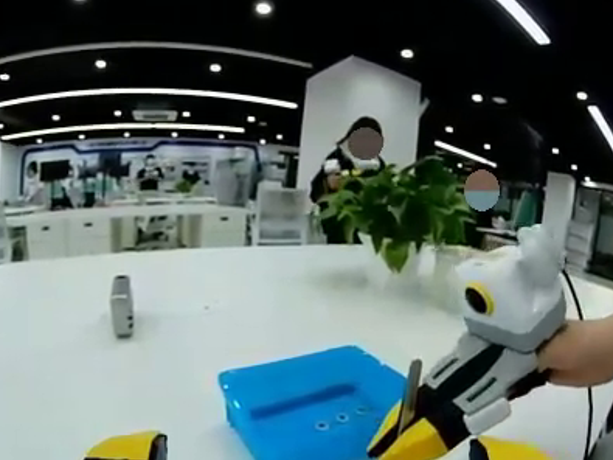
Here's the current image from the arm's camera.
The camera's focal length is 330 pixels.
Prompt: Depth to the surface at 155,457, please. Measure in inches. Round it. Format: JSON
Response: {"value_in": 3}

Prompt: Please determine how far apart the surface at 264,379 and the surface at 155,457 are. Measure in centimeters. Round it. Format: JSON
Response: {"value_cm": 24}

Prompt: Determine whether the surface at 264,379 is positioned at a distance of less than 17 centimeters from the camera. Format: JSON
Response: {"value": false}

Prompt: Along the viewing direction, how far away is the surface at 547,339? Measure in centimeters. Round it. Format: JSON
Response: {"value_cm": 18}

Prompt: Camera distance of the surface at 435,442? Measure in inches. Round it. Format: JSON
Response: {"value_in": 7}

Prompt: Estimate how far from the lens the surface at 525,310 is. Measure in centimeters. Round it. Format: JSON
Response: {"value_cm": 18}

